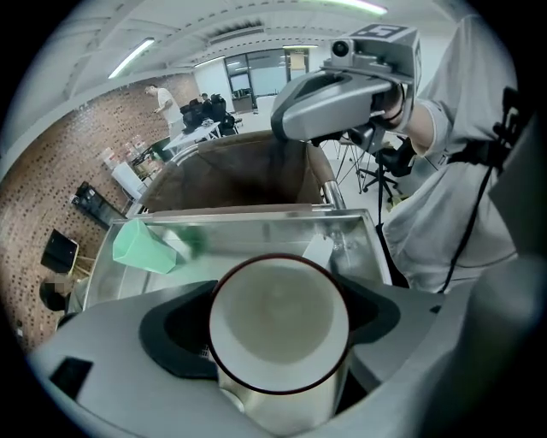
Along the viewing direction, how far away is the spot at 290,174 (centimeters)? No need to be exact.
38 cm

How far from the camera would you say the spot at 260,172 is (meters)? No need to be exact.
0.40 m

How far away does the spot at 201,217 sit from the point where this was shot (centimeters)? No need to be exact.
18 cm

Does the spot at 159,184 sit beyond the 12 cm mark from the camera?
Yes

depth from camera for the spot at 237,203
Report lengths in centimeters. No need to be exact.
47 cm

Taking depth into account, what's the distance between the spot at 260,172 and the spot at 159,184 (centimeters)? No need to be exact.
30 cm

